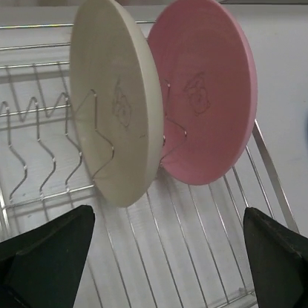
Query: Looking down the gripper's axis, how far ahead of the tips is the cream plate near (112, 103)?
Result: Looks like 162 mm.
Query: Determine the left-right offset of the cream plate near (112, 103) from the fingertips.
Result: Roughly 60 mm to the left.
